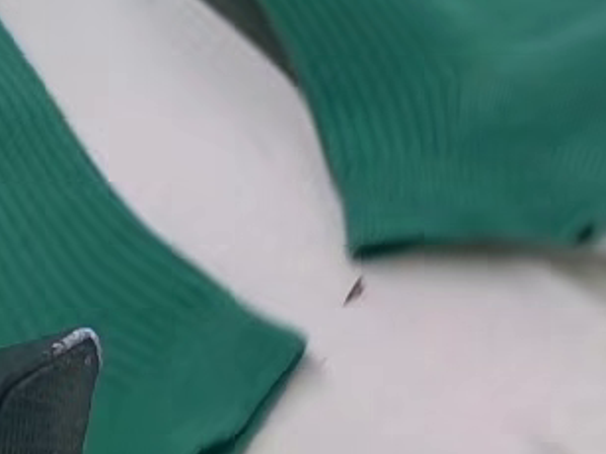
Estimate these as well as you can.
Query: Could you estimate how far the surface at column 324, row 12 is from the camera (cm)? Format: JSON
Result: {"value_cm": 20.7}
Query: For my depth test, please say which of the surface at column 425, row 295 and the surface at column 281, row 101 is the farther object. Format: JSON
Result: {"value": "surface at column 281, row 101"}
Query: Kindly provide the distance between the surface at column 425, row 295 and the surface at column 324, row 12. Measure in cm. Format: JSON
Result: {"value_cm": 8.1}
Query: From this vantage point, how far off is the surface at column 512, row 40 (cm)? Format: JSON
Result: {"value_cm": 20.3}
Query: Find the depth of the surface at column 407, row 113. Measure in cm. Format: JSON
Result: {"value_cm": 19.4}
